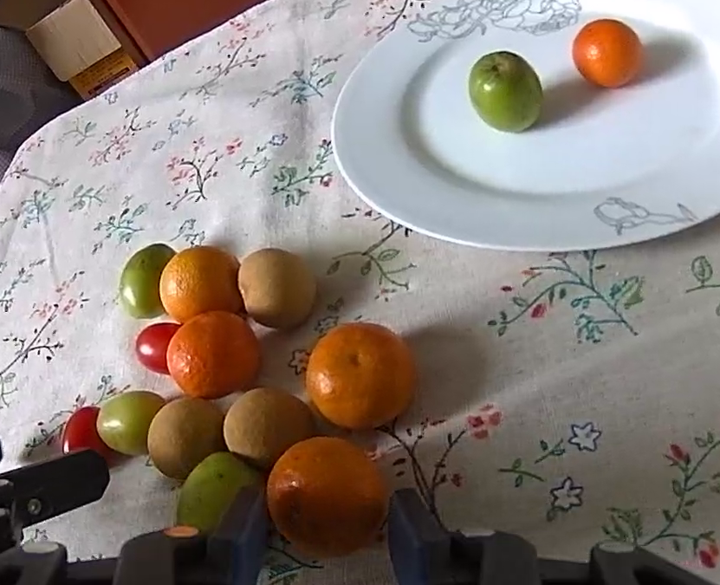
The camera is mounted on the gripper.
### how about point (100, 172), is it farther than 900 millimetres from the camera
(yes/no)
no

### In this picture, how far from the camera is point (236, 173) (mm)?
Close to 315 millimetres.

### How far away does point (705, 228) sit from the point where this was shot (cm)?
It's about 19.4 centimetres away.

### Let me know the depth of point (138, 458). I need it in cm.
Approximately 22.5 centimetres.

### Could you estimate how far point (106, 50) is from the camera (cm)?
Looks like 55.6 centimetres.

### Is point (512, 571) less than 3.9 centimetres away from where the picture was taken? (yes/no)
no

